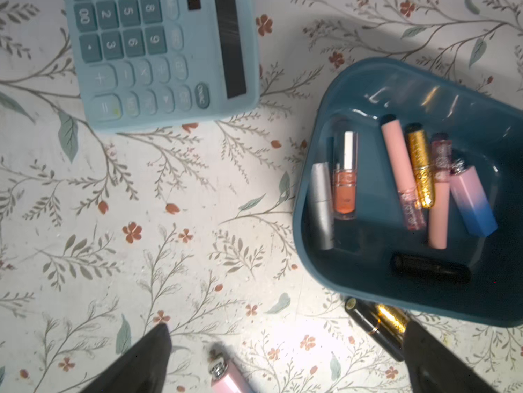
Suppose the frame were flipped horizontally; would the pale blue calculator then be leftward of the gold glitter lipstick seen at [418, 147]?
No.
The gold glitter lipstick is not as close as the pale blue calculator to which side edge of the photo, left or right?
Left.
